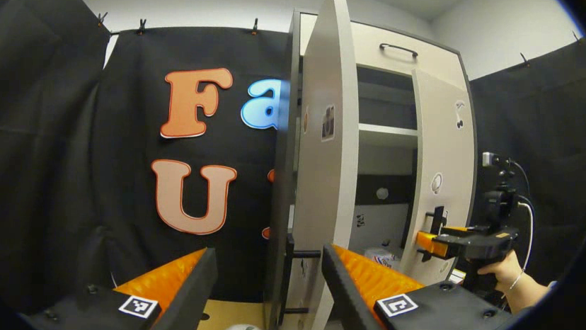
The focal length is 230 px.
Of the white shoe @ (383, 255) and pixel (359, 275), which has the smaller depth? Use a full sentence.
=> Between the white shoe @ (383, 255) and pixel (359, 275), the one that comes first in depth is pixel (359, 275).
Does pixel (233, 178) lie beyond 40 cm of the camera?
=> Yes.
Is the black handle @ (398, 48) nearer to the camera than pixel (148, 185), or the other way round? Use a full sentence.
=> Of pixel (148, 185) and the black handle @ (398, 48), nearest the camera position is the black handle @ (398, 48).
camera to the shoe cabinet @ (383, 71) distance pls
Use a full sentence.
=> The camera sees the shoe cabinet @ (383, 71) at a depth of 48.0 cm.
